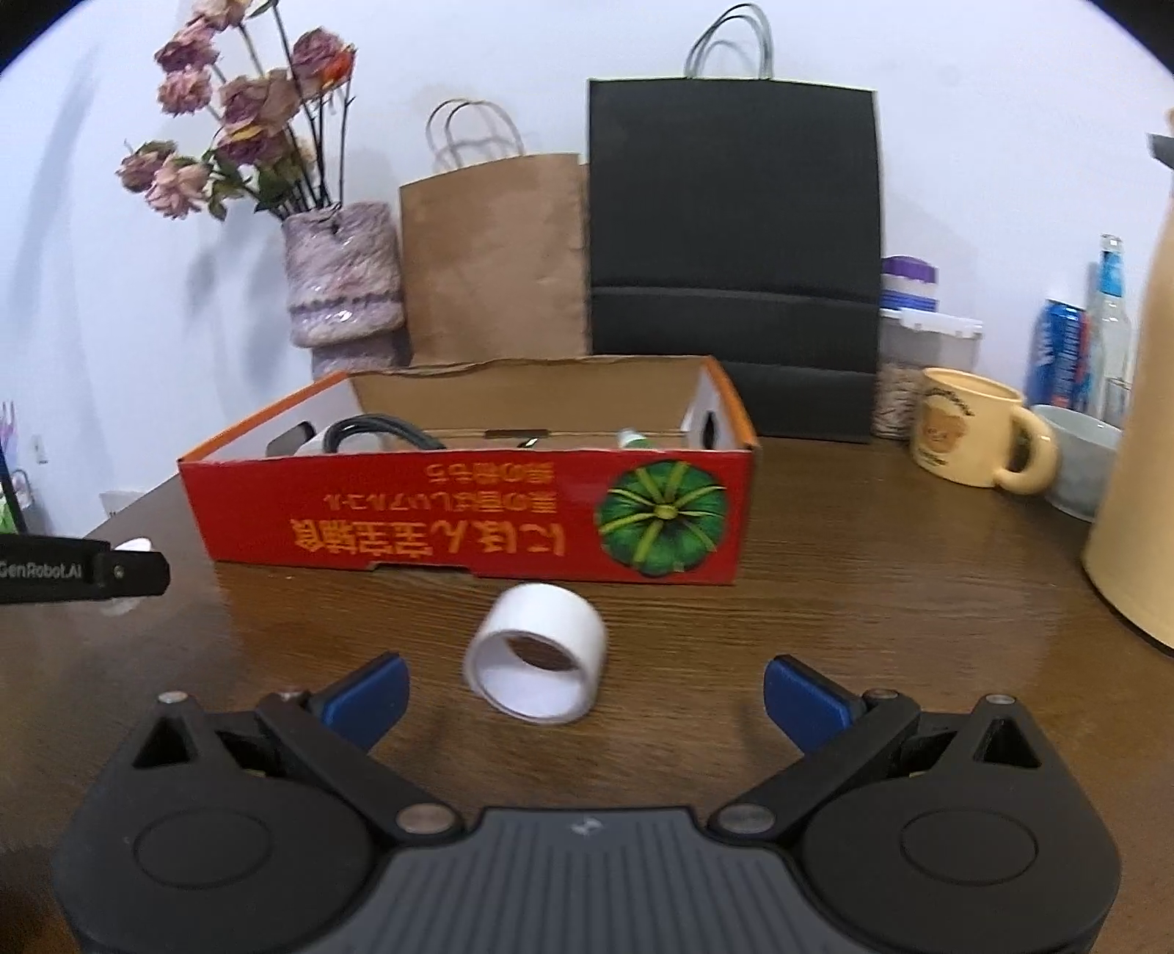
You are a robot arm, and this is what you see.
Q: Is the tape roll at pixel column 556, row 617 over 10 cm wide? (Y/N)
A: N
Q: Pretend the robot grabs the tape roll at pixel column 556, row 617 and brings it to the yellow bear mug at pixel column 968, row 415. Does the gripper carry it left or right in the frame?
A: right
Q: Direction check: does moving the brown paper bag at pixel column 495, row 266 to the yellow bear mug at pixel column 968, row 415 mean going left or right in the image?
A: right
Q: I need the image direction: is the tape roll at pixel column 556, row 617 up or down from the yellow bear mug at pixel column 968, row 415 in this shot?
A: down
Q: From the brown paper bag at pixel column 495, row 266, is the yellow bear mug at pixel column 968, row 415 down or up in the frame?
A: down
Q: Is the tape roll at pixel column 556, row 617 at a smaller or larger distance from the camera than the brown paper bag at pixel column 495, row 266? Say closer or farther.
A: closer
Q: versus the yellow bear mug at pixel column 968, row 415, is the tape roll at pixel column 556, row 617 farther or closer in camera depth?
A: closer
